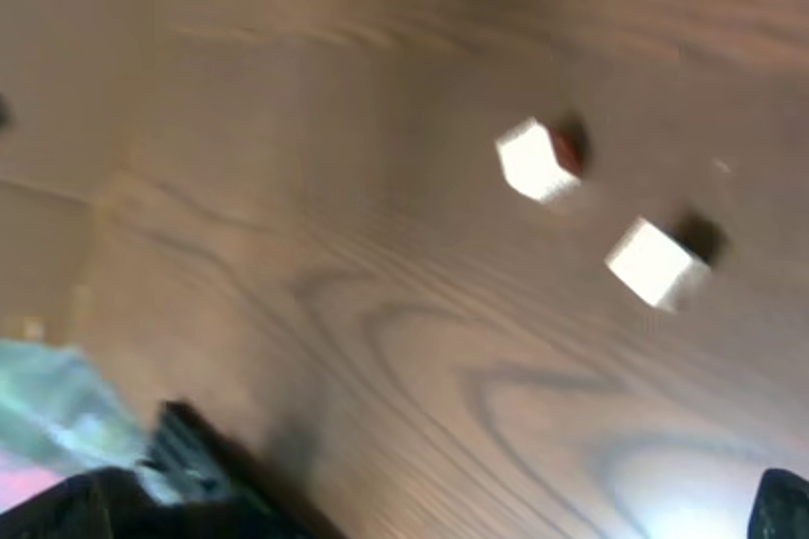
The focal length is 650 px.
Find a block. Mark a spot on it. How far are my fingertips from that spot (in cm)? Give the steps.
Where the fingertips would meet: pixel (415, 528), depth ~ 9.5 cm
Block: pixel (535, 149), depth ~ 37.5 cm
Forward = object depth - fingertip depth = 37.5 - 9.5 = 28.0 cm
Right of the fingertips ~ 6.9 cm
Down from the fingertips ~ -11.6 cm
Total distance = sqrt(forward**2 + right**2 + down**2) = sqrt(28.0**2 + 6.9**2 + (-11.6)**2) = 31.1 cm
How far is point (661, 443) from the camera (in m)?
0.331
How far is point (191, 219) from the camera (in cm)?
72.4
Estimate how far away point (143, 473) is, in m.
0.658
